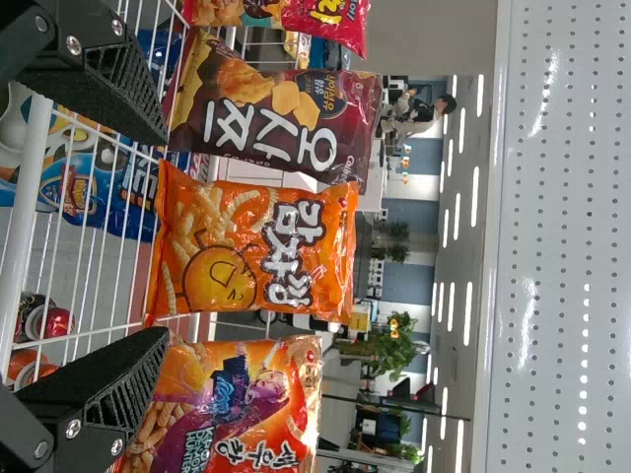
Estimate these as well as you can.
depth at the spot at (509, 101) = 0.442 m.
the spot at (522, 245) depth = 0.426 m.
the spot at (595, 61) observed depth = 0.430 m.
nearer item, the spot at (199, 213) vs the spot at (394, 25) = The spot at (199, 213).
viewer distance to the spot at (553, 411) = 0.402 m.
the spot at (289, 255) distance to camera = 0.420 m.
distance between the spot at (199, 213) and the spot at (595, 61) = 0.465 m.
